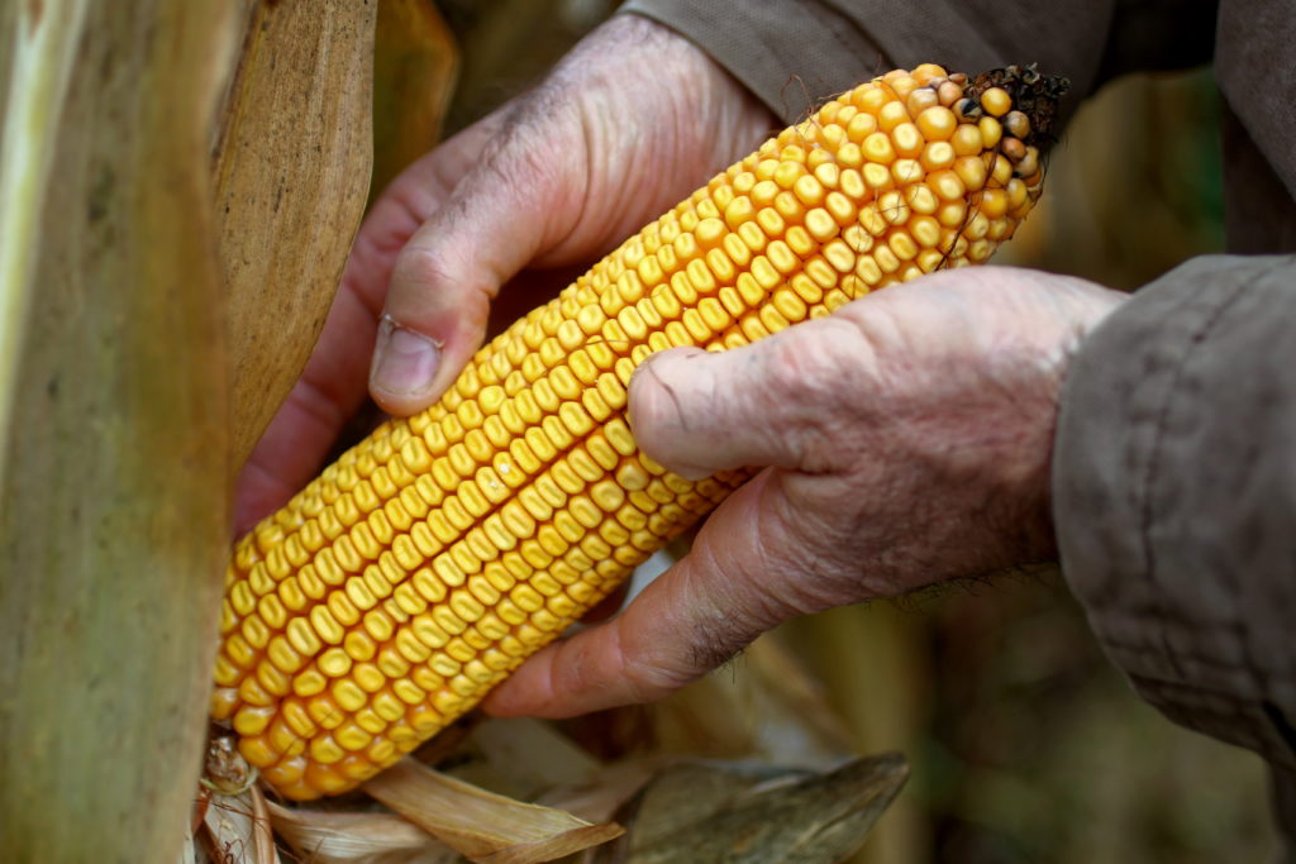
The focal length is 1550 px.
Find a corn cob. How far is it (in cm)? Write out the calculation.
Pixel: (561, 434)
Opposite edges: (237, 733), (1028, 71)
Size in the image = sqrt((1028 - 237)**2 + (733 - 71)**2) = 1031 px
Actual size ~ 20.5 cm
Distance from the camera = focal length * actual size / size in the image = 1550 * 20.5 / 1031 = 30.8 cm
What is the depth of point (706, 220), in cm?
29.2
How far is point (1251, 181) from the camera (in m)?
0.371
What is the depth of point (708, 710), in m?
0.408
